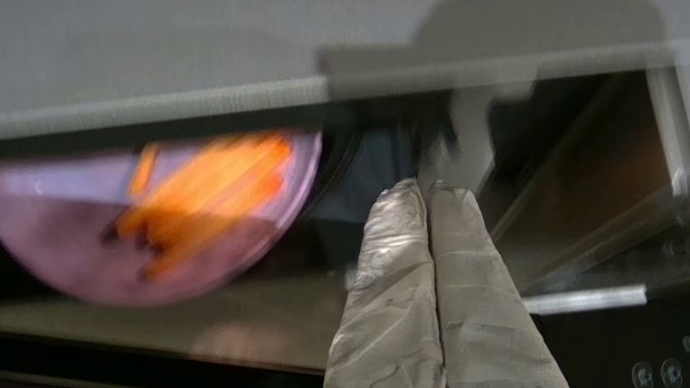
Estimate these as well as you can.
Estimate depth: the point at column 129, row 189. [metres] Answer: 0.34
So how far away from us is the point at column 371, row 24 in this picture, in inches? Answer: 5
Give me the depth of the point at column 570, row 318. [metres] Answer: 0.36
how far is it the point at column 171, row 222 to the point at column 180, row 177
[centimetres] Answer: 3
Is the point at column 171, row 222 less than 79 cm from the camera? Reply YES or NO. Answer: YES
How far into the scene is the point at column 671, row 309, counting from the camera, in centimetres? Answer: 36
